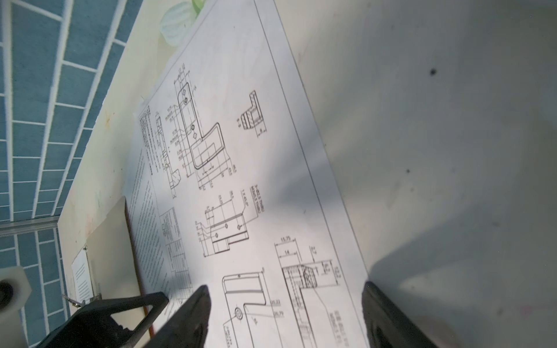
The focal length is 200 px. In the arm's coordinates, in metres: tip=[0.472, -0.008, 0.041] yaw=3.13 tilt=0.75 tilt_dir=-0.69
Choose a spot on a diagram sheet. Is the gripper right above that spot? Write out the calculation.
Diagram sheet: at (241, 180)
Where the gripper would land: (303, 274)
Error right in the image ≈ -0.050 m
Error up in the image ≈ 0.050 m
Image right, in the arm's axes = (cos(yaw), sin(yaw)) = (cos(3.13), sin(3.13)) = (-1.000, 0.012)
Image up, in the arm's axes = (-sin(yaw), cos(yaw)) = (-0.012, -1.000)
Move = error right × image right + error up × image up = -0.050 × (-1.000, 0.012) + 0.050 × (-0.012, -1.000) = (0.049, -0.051) m
New position = tip + move = (0.472, -0.008) + (0.049, -0.051) = (0.521, -0.059) m
Distance to move = √(0.049² + (-0.051)²) = 0.071 m
Lined up (within 0.02 m)? 0.071 ≥ 0.02, so no
